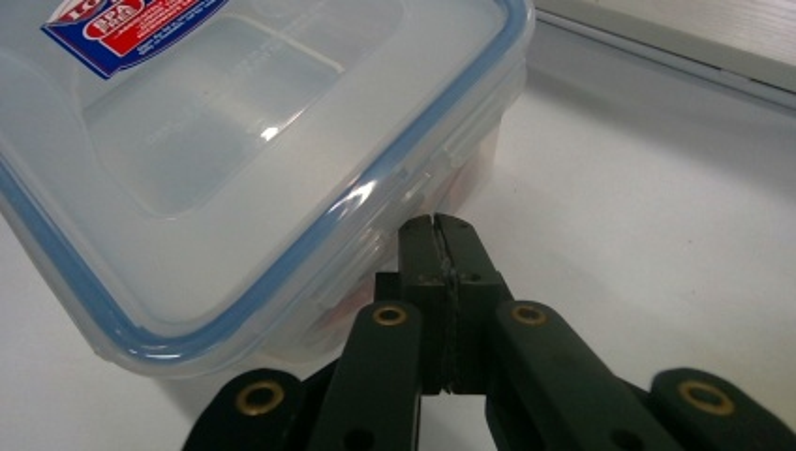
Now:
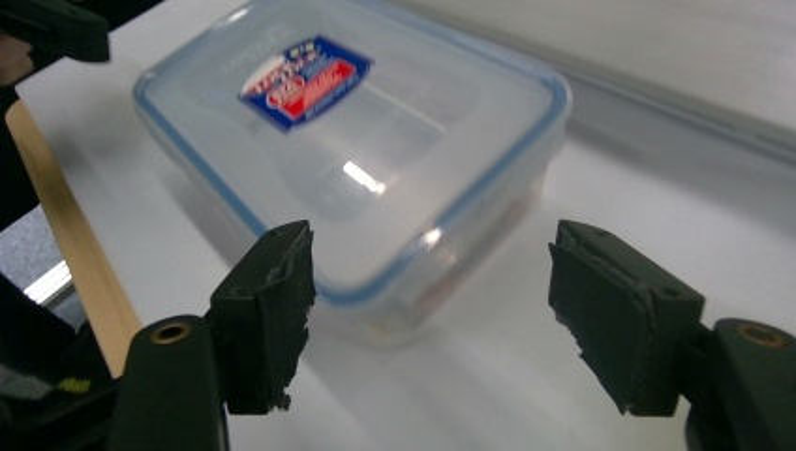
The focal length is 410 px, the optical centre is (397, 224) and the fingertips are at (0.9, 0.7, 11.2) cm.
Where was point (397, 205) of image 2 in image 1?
[274, 176]
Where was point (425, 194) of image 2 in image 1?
[318, 160]
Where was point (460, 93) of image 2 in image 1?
[372, 12]
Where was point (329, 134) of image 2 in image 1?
[172, 76]
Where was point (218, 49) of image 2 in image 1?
out of view
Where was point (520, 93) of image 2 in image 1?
[460, 9]
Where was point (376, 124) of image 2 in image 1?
[244, 62]
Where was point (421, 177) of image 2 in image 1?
[312, 135]
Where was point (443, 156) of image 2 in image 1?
[347, 103]
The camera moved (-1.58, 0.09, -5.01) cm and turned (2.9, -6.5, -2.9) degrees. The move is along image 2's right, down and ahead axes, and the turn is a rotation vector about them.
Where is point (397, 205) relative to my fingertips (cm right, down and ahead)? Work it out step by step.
Same point in image 1: (274, 176)
Lens distortion: small
Without the rotation = (274, 176) rotated by (-2.9, 6.5, 2.9) degrees = (326, 193)
Parallax in x = 326 - 397 = -71 px
Pixels from centre = 326 - 397 = -71 px
Depth = (focal length * move right - pixels from centre * move ahead) / parallax = (410 * (-1.58) - (-71) * (-5.01)) / (-71) = (-647.8 - 355.71) / (-71) = -1003.51 / (-71) = 14.1 cm
Right of the camera = (x - centre x) * depth / focal length = (397 - 397) * 14.1 / 410 = 0.0 cm
Down from the camera = (y - centre y) * depth / focal length = (205 - 224) * 14.1 / 410 = -0.7 cm
From the fingertips = (right, down, depth) - fingertips = (0.0, -0.7, 14.1) - (0.9, 0.7, 11.2) = (-0.9, -1.4, 2.9) cm
Between the fingers? no
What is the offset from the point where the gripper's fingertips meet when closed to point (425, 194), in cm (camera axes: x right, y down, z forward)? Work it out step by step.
Same point in image 1: (318, 160)
Lens distortion: small
Without the rotation = (318, 160) rotated by (-2.9, 6.5, 2.9) degrees = (368, 179)
Parallax in x = 368 - 425 = -57 px
Pixels from centre = 368 - 397 = -29 px
Depth = (focal length * move right - pixels from centre * move ahead) / parallax = (410 * (-1.58) - (-29) * (-5.01)) / (-57) = (-647.8 - 145.29) / (-57) = -793.09 / (-57) = 13.9 cm
Right of the camera = (x - centre x) * depth / focal length = (425 - 397) * 13.9 / 410 = 0.9 cm
Down from the camera = (y - centre y) * depth / focal length = (194 - 224) * 13.9 / 410 = -1.0 cm
From the fingertips = (right, down, depth) - fingertips = (0.9, -1.0, 13.9) - (0.9, 0.7, 11.2) = (0.0, -1.7, 2.7) cm
Between the fingers? no
